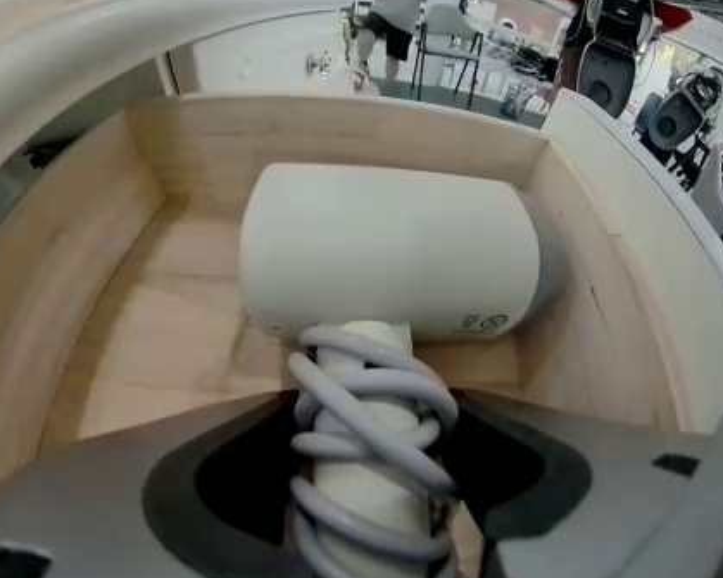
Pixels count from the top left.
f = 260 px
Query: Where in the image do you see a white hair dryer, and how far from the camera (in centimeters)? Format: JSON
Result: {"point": [392, 249], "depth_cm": 8.0}
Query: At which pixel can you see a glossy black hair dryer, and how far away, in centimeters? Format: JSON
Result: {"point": null, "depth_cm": null}
